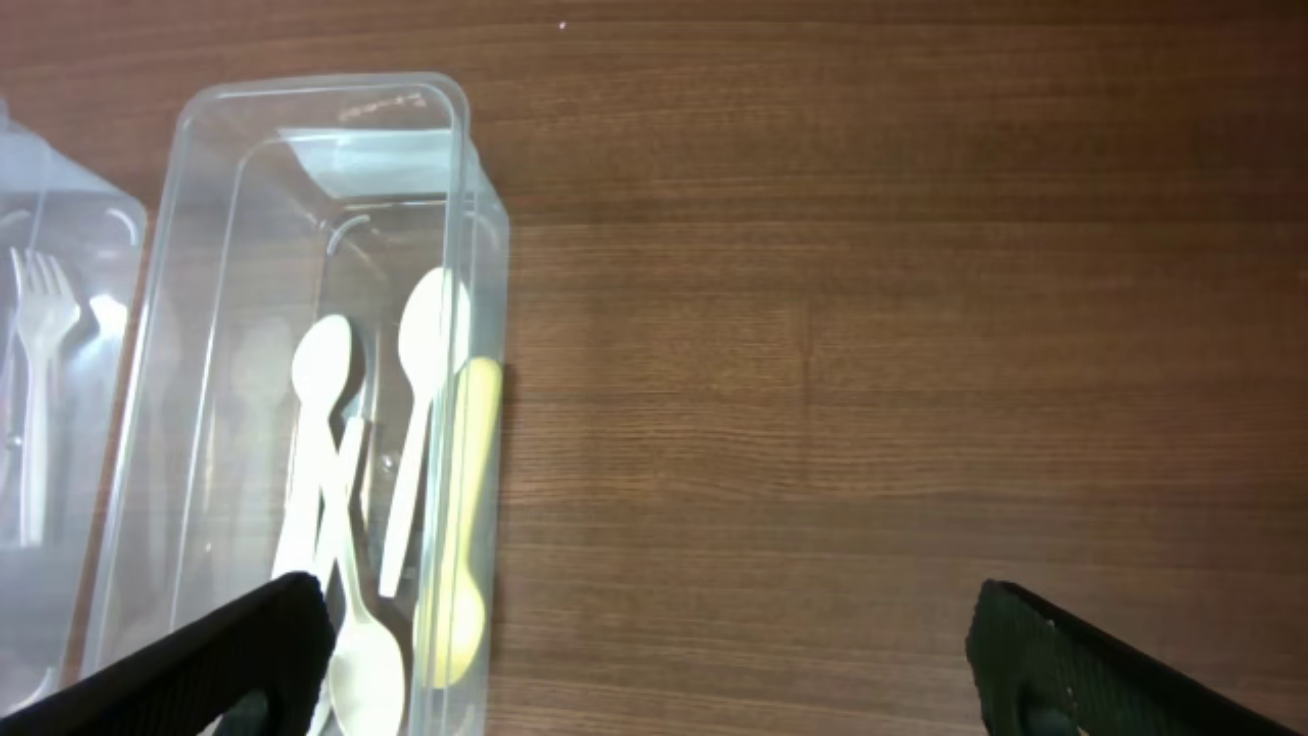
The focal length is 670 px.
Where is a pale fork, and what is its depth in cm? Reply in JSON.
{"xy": [48, 315], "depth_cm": 38.5}
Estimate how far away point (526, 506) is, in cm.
33.8
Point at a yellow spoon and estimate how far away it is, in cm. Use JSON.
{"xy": [460, 606], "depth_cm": 31.6}
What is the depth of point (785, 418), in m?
0.336
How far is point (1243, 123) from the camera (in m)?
0.349
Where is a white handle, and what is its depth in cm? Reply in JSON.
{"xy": [405, 467], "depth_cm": 34.5}
